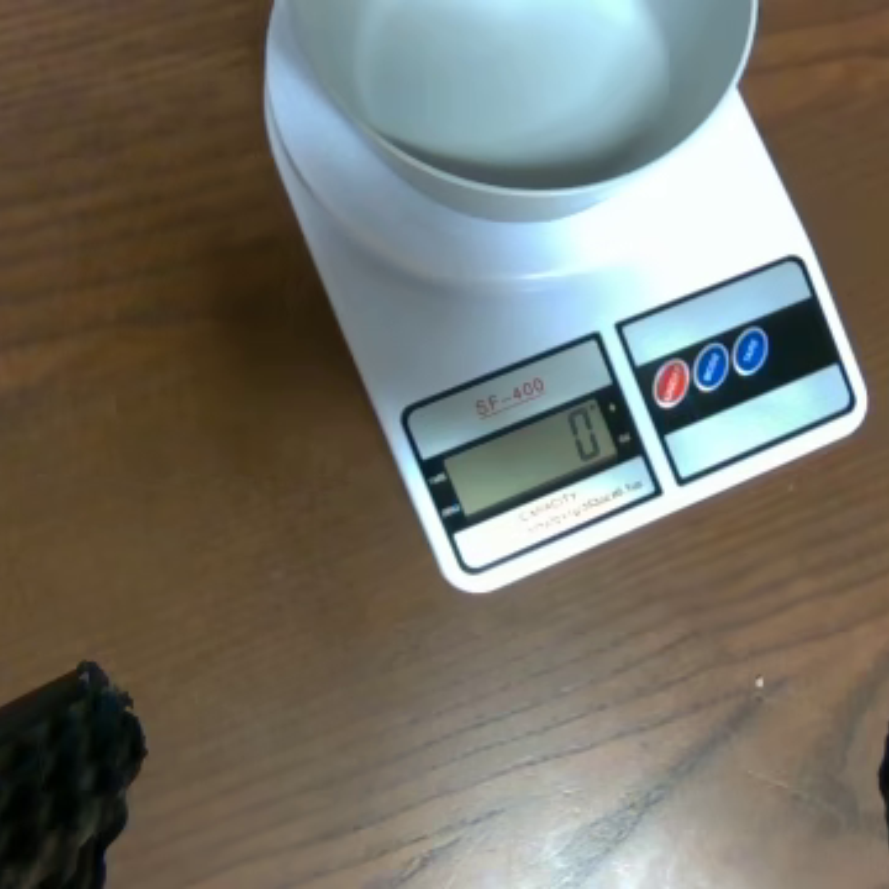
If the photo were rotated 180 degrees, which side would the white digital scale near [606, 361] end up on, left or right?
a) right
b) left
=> b
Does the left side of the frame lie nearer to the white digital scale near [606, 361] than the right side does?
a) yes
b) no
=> b
